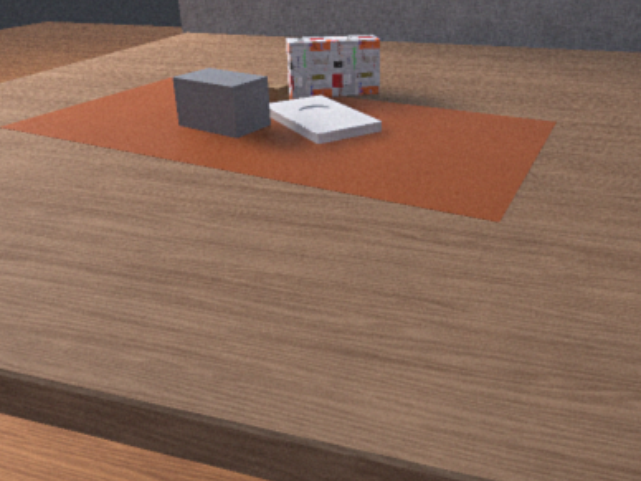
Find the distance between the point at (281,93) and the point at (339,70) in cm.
approx. 8.2cm

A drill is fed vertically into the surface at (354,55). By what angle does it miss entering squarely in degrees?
approx. 90 degrees

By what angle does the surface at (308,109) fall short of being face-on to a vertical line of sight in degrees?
approx. 2 degrees

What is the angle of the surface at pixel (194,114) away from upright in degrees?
approx. 0 degrees

